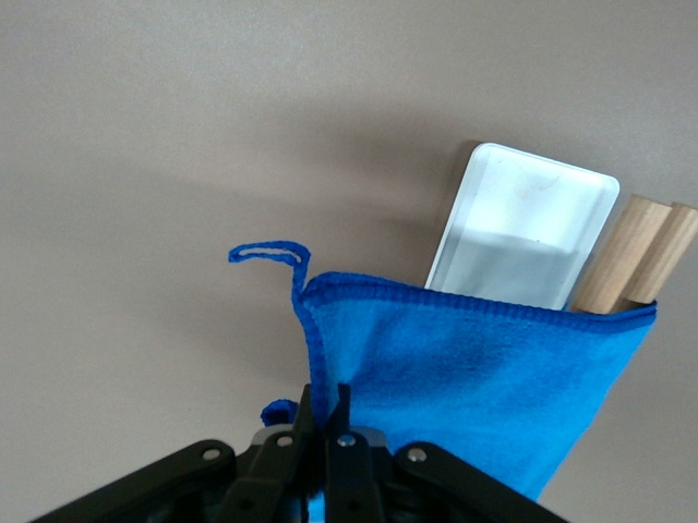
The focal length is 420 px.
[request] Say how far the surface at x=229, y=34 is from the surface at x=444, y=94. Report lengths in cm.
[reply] 14.2 cm
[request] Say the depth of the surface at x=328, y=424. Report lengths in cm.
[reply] 13.2 cm
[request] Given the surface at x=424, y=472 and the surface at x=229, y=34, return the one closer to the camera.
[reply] the surface at x=424, y=472
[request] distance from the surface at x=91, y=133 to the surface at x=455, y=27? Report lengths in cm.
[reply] 25.0 cm
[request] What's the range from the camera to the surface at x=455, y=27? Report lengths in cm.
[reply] 26.4 cm
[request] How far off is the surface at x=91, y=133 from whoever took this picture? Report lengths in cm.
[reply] 28.3 cm
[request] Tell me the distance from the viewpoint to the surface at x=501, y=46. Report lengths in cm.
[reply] 26.8 cm
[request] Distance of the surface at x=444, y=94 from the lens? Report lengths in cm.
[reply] 27.8 cm
